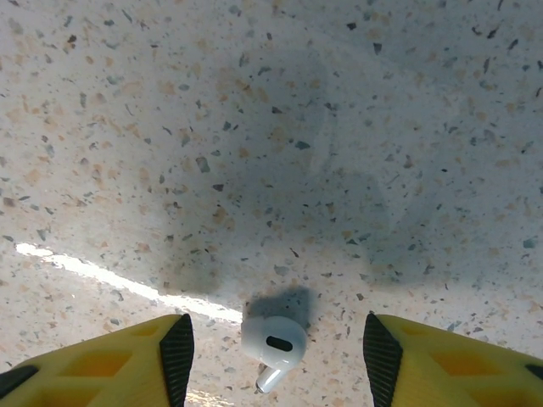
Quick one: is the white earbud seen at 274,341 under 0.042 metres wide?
yes
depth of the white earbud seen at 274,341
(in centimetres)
9.8
